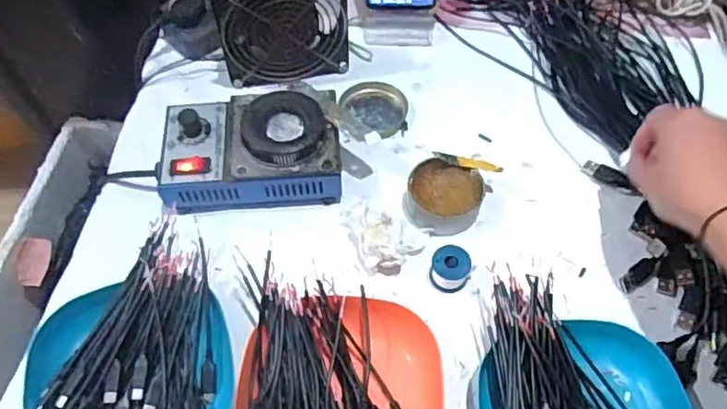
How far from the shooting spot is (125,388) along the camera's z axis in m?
0.410

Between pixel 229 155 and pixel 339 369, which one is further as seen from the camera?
pixel 229 155

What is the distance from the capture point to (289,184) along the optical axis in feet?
1.654

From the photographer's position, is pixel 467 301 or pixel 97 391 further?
pixel 467 301

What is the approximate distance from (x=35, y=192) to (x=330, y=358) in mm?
667

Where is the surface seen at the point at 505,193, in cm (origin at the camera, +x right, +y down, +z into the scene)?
(12.5, -0.9, 52.8)

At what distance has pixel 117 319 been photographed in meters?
0.426

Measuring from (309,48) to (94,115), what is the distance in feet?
1.786

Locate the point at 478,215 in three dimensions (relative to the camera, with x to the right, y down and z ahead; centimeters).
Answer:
(9.8, 0.9, 51.2)

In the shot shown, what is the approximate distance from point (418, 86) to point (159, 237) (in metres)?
0.290

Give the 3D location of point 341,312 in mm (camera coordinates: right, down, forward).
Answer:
(-15, 78, 434)

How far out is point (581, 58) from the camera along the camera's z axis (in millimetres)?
605

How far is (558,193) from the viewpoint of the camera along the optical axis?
0.526m

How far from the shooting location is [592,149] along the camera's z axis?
55.0cm

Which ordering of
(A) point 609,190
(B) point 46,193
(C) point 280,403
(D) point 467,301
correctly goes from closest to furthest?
(C) point 280,403
(D) point 467,301
(A) point 609,190
(B) point 46,193

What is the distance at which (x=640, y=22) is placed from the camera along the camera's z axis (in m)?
0.626

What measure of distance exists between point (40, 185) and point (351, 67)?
1.819 feet

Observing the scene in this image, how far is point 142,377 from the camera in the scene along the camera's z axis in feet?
1.365

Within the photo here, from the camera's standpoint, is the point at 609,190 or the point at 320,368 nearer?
the point at 320,368

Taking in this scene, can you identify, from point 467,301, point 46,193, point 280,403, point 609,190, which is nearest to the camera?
point 280,403

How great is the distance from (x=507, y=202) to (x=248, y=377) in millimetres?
262

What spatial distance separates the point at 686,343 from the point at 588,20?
0.344 m

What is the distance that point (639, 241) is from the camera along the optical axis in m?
0.492
